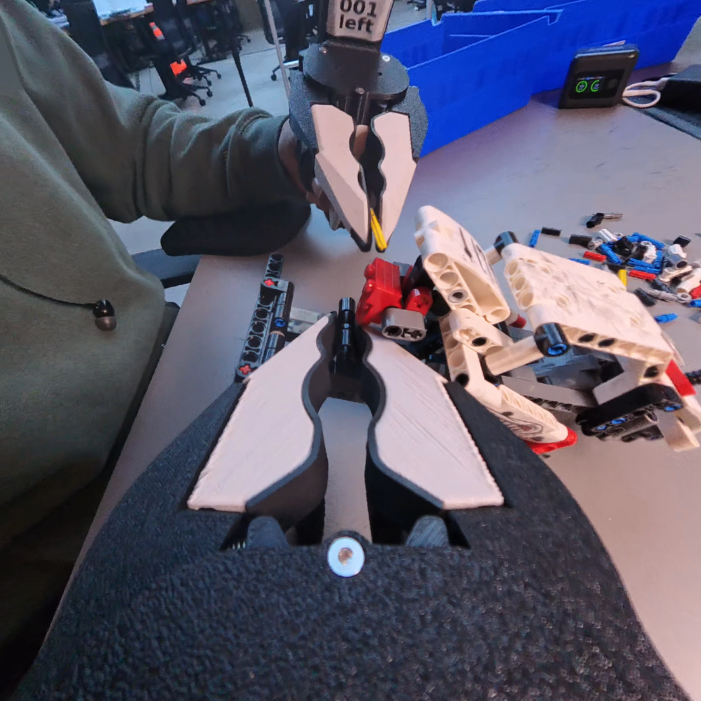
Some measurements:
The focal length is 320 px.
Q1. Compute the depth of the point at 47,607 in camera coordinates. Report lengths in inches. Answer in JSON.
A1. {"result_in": 7.5}

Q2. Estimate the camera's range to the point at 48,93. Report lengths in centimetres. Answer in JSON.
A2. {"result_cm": 27.7}

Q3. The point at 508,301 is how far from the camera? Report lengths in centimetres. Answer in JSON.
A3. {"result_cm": 24.7}

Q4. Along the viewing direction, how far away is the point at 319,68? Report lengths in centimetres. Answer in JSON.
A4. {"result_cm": 20.9}

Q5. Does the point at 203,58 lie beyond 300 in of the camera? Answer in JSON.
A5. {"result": false}

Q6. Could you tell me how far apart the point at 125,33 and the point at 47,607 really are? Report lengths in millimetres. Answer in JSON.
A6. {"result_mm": 5422}

